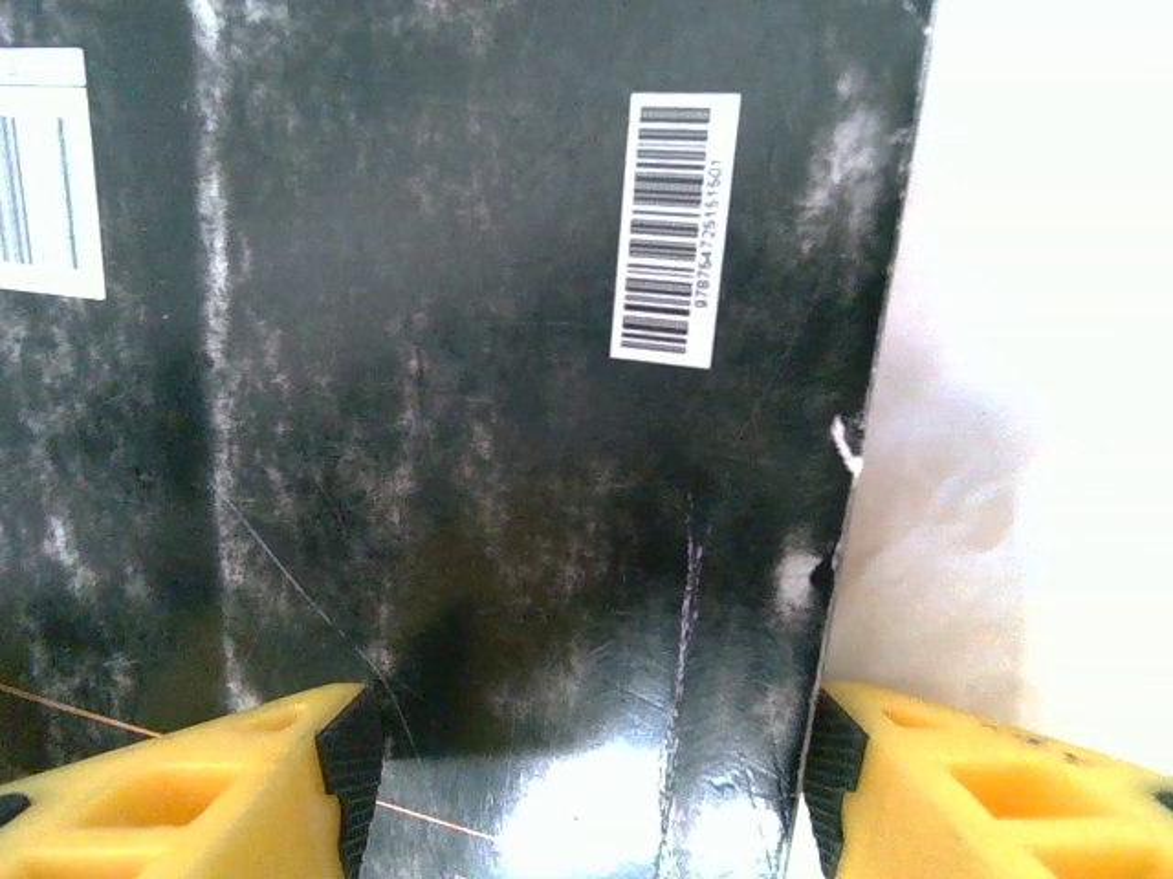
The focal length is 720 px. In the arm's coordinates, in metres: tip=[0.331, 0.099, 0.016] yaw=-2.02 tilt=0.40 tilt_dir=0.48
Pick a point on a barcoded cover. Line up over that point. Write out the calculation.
Barcoded cover: at (514, 367)
Where the gripper would land: (591, 719)
Error right in the picture ~ -0.006 m
Error up in the picture ~ 0.046 m
Picture right, in the arm's axes = (cos(yaw), sin(yaw)) = (cos(-2.02), sin(-2.02)) = (-0.434, -0.901)
Picture up, in the arm's axes = (-sin(yaw), cos(yaw)) = (0.901, -0.434)
Move = error right * picture right + error up * picture up = -0.006 * (-0.434, -0.901) + 0.046 * (0.901, -0.434) = (0.044, -0.015) m
Target = tip + move = (0.331, 0.099) + (0.044, -0.015) = (0.375, 0.084) m
Distance to move = sqrt(0.044**2 + (-0.015)**2) = 0.046 m
Already lined up (within 0.02 m)? 0.046 >= 0.02, so no
